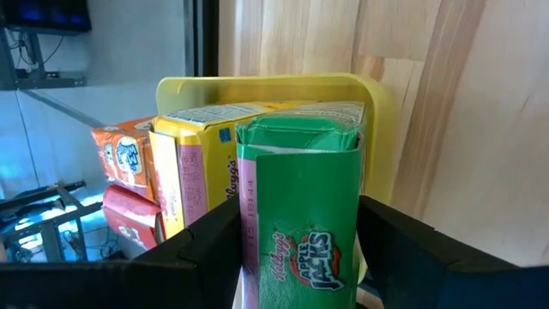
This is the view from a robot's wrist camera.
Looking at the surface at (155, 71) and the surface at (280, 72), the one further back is the surface at (155, 71).
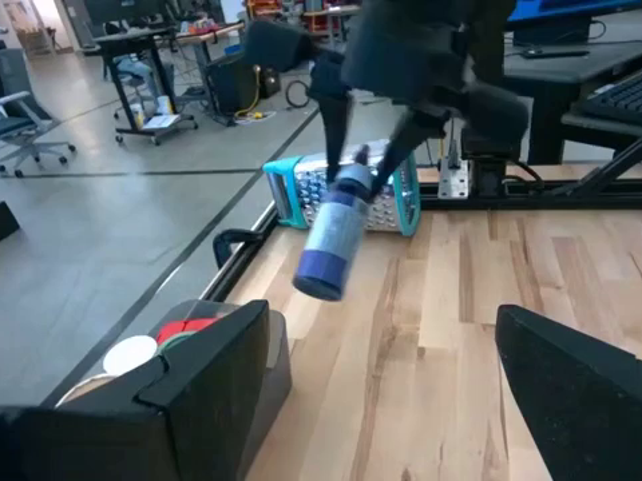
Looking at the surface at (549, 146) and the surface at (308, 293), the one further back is the surface at (549, 146).
